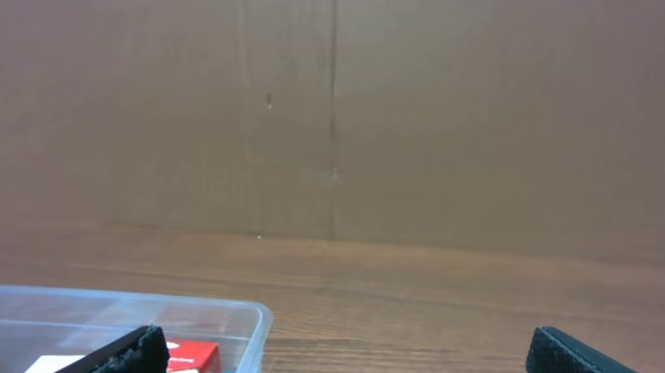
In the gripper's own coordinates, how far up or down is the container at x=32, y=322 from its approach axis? Go 0.153 metres down.
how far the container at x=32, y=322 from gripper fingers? 0.360 metres in a straight line.
